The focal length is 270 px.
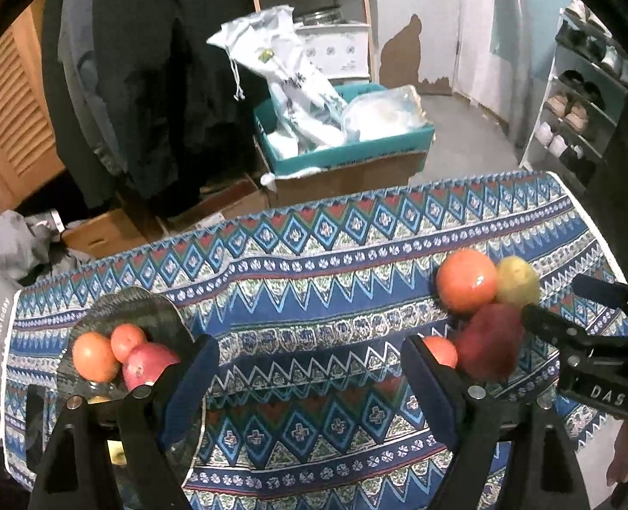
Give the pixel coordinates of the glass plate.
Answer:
(94, 310)

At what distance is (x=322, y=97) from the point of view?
0.472 meters

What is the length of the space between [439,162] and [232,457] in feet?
3.852

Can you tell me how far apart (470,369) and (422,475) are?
0.105m

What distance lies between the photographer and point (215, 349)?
0.103m

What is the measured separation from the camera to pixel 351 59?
57.5 centimetres

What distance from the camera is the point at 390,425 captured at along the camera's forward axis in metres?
0.191

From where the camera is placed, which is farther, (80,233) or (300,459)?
(80,233)

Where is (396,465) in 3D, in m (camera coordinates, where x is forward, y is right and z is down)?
(0.165, 0.072, 0.179)

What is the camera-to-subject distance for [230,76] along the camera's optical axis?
424 millimetres

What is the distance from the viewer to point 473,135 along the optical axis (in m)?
1.140

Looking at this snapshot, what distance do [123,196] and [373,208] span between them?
0.713m

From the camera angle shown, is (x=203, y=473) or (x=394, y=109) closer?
(x=203, y=473)

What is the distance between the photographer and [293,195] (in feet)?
1.666

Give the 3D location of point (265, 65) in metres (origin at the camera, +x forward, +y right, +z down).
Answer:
(0.376, -0.083, -0.338)

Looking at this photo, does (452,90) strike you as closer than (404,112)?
No

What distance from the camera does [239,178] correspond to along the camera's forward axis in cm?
73.9

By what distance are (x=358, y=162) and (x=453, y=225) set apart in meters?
0.241
